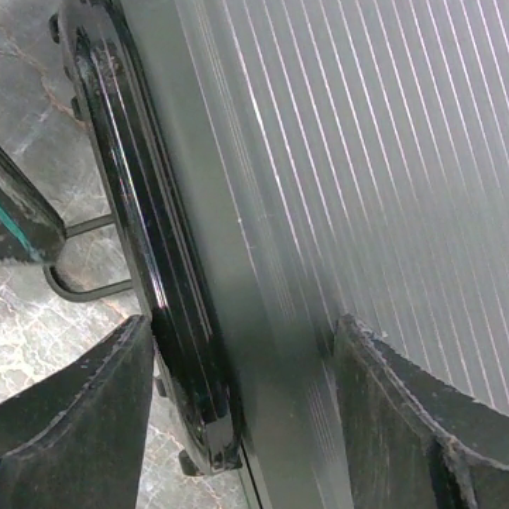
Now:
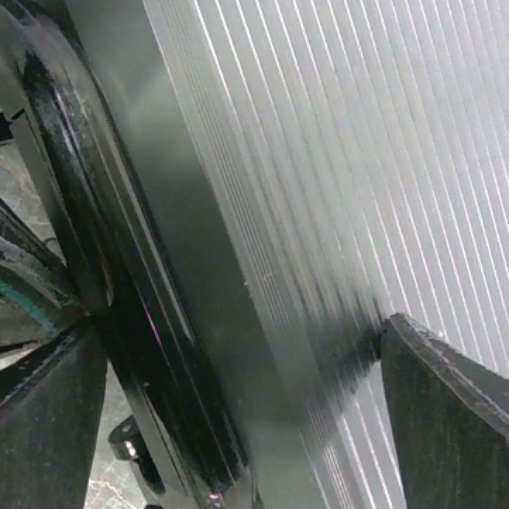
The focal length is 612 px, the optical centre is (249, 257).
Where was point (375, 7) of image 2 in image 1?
out of view
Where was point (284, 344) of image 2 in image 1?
[273, 281]
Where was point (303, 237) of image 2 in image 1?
[303, 188]
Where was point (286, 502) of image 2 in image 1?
[270, 435]
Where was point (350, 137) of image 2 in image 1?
[362, 104]
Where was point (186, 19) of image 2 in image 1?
out of view
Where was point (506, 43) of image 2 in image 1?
out of view
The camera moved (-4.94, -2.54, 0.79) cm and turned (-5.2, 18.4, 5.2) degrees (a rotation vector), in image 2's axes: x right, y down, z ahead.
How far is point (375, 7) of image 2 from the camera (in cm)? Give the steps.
In image 1: out of view, so can't triangulate
Depth ≈ 14.9 cm
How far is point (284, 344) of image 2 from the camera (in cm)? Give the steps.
In image 1: (273, 281)
Lens distortion: small
With the camera's turn undone = (273, 281) rotated by (5.2, -18.4, -5.2) degrees = (71, 232)
Shift in x = 71 - 284 = -213 px
Pixels from centre = 71 - 249 = -178 px
Depth = (focal length * move right - pixels from centre * move ahead) / shift = (612 * (-4.94) - (-178) * 0.79) / (-213) = (-3023.28 - (-140.62)) / (-213) = -2882.66 / (-213) = 13.5 cm
